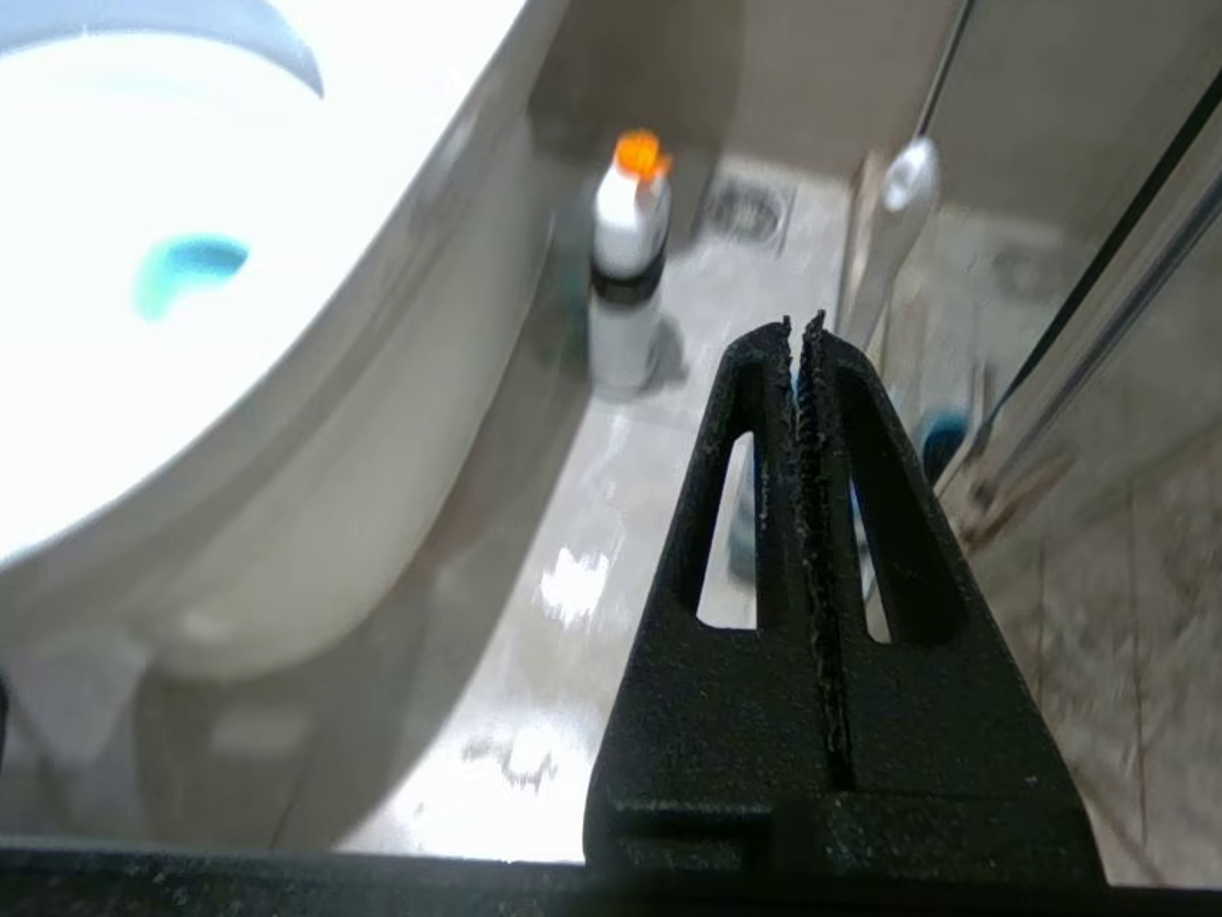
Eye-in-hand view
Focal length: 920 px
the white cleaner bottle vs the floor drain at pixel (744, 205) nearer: the white cleaner bottle
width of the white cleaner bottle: 6 centimeters
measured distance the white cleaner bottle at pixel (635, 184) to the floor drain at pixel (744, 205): 38 centimeters
